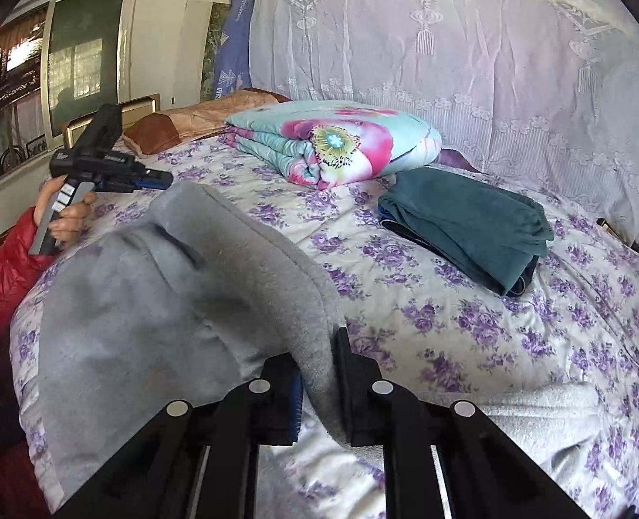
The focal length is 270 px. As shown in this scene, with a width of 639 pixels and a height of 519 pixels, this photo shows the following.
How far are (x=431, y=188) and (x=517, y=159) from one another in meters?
0.35

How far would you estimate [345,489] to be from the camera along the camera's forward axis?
13.9 centimetres

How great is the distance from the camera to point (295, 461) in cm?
15.5

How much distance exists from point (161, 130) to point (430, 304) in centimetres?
78.5

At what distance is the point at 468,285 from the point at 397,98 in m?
0.62

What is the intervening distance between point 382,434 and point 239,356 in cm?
16.5

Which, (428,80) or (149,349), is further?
(428,80)

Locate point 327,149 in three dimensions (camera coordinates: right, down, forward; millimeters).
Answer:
(13, -188, 433)

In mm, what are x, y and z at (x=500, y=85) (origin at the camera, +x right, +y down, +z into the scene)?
(443, -435, 442)

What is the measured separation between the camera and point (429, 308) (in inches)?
11.47

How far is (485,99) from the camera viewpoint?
49.4cm

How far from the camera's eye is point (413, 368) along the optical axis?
22.6 cm

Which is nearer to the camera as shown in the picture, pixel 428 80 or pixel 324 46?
pixel 428 80

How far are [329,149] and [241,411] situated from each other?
43.9cm

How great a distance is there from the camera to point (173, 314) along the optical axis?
224 millimetres

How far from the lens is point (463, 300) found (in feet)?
0.99

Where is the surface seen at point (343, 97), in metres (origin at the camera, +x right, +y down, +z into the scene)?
(0.080, -0.564, 0.807)

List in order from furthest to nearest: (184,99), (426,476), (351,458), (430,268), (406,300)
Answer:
(184,99) → (430,268) → (406,300) → (351,458) → (426,476)

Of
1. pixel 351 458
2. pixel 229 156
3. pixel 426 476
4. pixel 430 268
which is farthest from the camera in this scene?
pixel 229 156

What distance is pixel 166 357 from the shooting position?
193 millimetres

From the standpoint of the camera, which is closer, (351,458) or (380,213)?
(351,458)

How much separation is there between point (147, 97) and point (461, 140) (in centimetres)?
165.4

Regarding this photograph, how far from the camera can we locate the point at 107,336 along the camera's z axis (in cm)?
18.3
